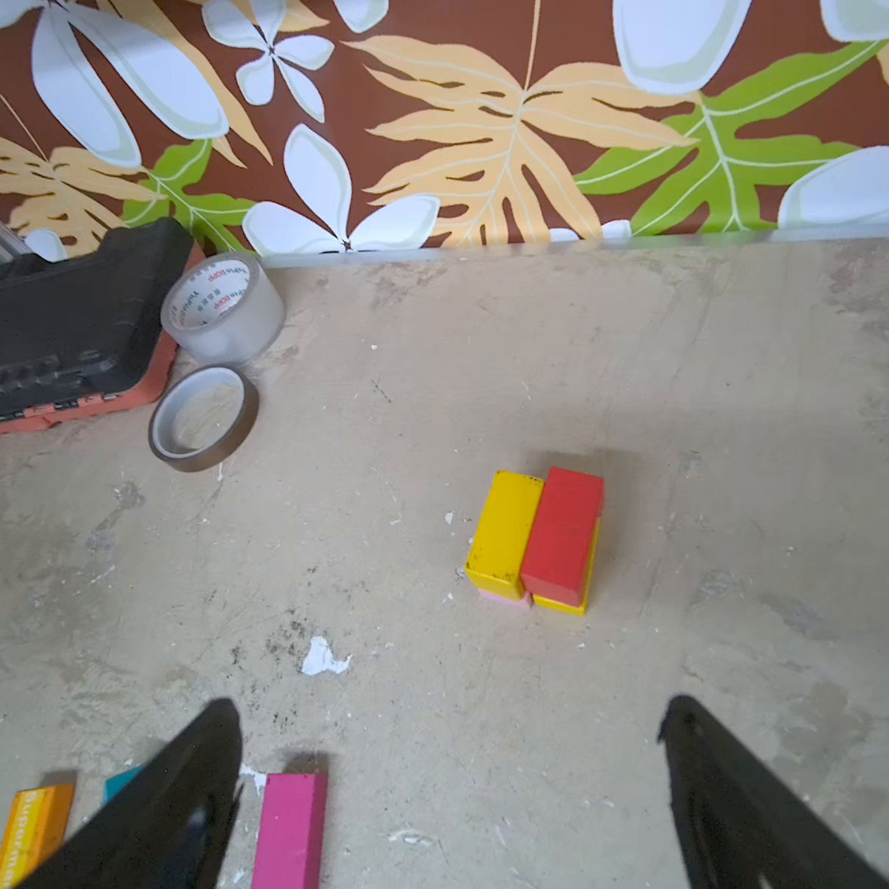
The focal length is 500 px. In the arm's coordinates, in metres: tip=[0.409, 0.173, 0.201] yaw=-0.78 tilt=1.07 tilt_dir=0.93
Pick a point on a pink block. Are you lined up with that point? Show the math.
Pink block: at (293, 810)
Where the gripper would land if it went straight down: (538, 769)
Error right in the picture ≈ -0.124 m
Error up in the picture ≈ -0.014 m
Picture right, in the arm's axes = (cos(yaw), sin(yaw)) = (cos(-0.78), sin(-0.78)) = (0.711, -0.703)
Picture up, in the arm's axes = (-sin(yaw), cos(yaw)) = (0.703, 0.711)
Move = error right × picture right + error up × picture up = -0.124 × (0.711, -0.703) + (-0.014) × (0.703, 0.711) = (-0.098, 0.077) m
Goal = tip + move = (0.409, 0.173) + (-0.098, 0.077) = (0.311, 0.250) m
Distance to move = √((-0.098)² + 0.077²) = 0.125 m
Lined up (within 0.02 m)? 0.125 ≥ 0.02, so no
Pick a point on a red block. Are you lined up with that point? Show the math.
Red block: at (570, 507)
Where the gripper would land if it went straight down: (538, 769)
Error right in the picture ≈ 0.032 m
Error up in the picture ≈ 0.107 m
Picture right, in the arm's axes = (cos(yaw), sin(yaw)) = (cos(-0.78), sin(-0.78)) = (0.711, -0.703)
Picture up, in the arm's axes = (-sin(yaw), cos(yaw)) = (0.703, 0.711)
Move = error right × picture right + error up × picture up = 0.032 × (0.711, -0.703) + 0.107 × (0.703, 0.711) = (0.098, 0.054) m
Goal = tip + move = (0.409, 0.173) + (0.098, 0.054) = (0.507, 0.227) m
Distance to move = √(0.098² + 0.054²) = 0.112 m
Lined up (within 0.02 m)? 0.112 ≥ 0.02, so no
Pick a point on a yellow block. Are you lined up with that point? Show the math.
Yellow block: at (505, 523)
Where the gripper would land if it went straight down: (538, 769)
Error right in the picture ≈ -0.002 m
Error up in the picture ≈ 0.103 m
Picture right, in the arm's axes = (cos(yaw), sin(yaw)) = (cos(-0.78), sin(-0.78)) = (0.711, -0.703)
Picture up, in the arm's axes = (-sin(yaw), cos(yaw)) = (0.703, 0.711)
Move = error right × picture right + error up × picture up = -0.002 × (0.711, -0.703) + 0.103 × (0.703, 0.711) = (0.071, 0.075) m
Goal = tip + move = (0.409, 0.173) + (0.071, 0.075) = (0.480, 0.248) m
Distance to move = √(0.071² + 0.075²) = 0.103 m
Lined up (within 0.02 m)? 0.103 ≥ 0.02, so no
